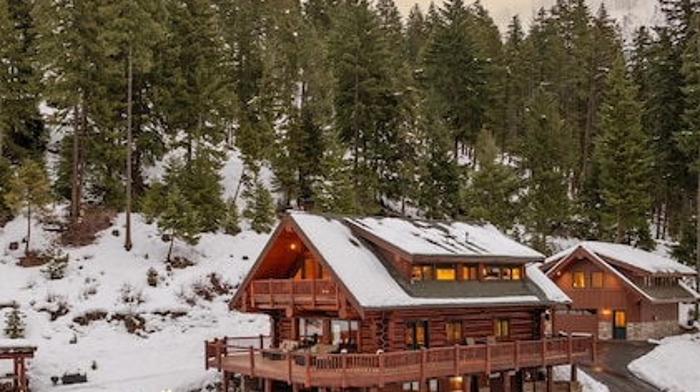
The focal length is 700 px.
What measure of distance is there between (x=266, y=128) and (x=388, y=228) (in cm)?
2684

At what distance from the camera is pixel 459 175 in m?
58.3

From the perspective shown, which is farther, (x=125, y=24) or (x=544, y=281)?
(x=125, y=24)

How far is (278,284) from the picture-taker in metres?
27.2

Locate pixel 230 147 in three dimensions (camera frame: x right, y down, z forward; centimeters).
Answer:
(-1059, -431, 6196)

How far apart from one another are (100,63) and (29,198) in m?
9.22

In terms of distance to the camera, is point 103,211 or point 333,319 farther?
point 103,211

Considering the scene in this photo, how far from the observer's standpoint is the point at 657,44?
208 feet

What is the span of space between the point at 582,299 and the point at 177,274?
2618 centimetres

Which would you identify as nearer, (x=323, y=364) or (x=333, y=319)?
(x=323, y=364)

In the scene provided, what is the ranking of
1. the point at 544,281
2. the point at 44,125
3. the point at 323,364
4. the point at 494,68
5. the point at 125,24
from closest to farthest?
the point at 323,364 < the point at 544,281 < the point at 125,24 < the point at 44,125 < the point at 494,68

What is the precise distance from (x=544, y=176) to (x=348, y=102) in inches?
639

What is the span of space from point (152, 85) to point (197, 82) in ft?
10.2

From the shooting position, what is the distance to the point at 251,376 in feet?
87.0

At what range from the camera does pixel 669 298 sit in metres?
46.1

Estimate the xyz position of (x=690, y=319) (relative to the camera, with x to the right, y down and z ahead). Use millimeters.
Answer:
(22423, 8217, 47604)

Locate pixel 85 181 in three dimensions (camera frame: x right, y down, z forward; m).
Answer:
(-18.04, -0.97, 47.17)

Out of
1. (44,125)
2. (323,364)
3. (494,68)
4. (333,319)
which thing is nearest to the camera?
(323,364)

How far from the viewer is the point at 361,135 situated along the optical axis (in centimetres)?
5672

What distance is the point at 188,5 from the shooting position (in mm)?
50545

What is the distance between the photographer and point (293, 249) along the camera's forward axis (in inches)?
1129

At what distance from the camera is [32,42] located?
48.2m

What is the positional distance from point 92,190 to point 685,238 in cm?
4349
